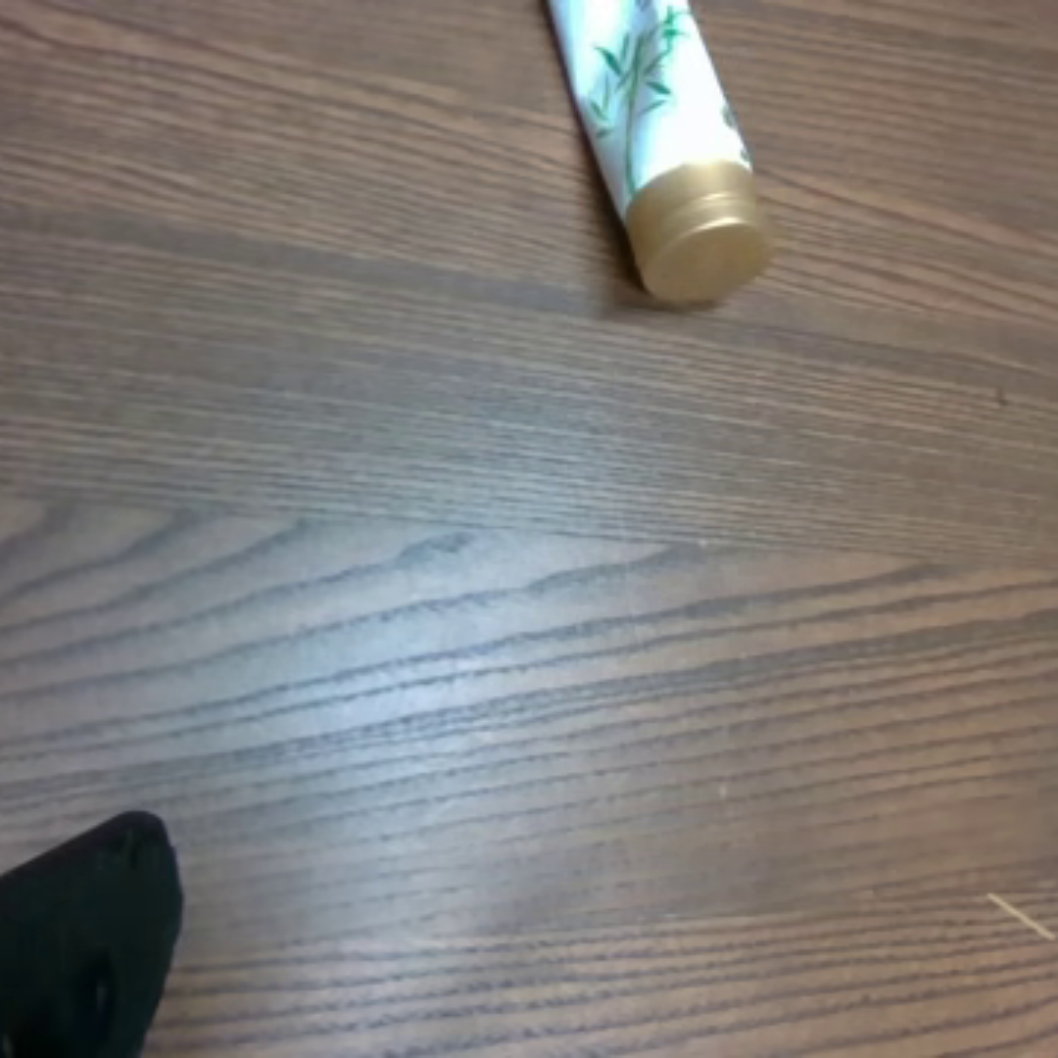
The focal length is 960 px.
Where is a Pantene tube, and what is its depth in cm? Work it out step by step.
Pixel: (645, 86)
Edge pixels: (601, 162), (730, 113)
Span in pixels = √((730 − 601)² + (162 − 113)²) = 138 px
Physical span ≈ 4.8 cm
Depth = focal length × physical span / span in pixels = 960 × 4.8 / 138 = 33.4 cm
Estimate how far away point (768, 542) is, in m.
0.34
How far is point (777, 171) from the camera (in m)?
0.39
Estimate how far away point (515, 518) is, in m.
0.31
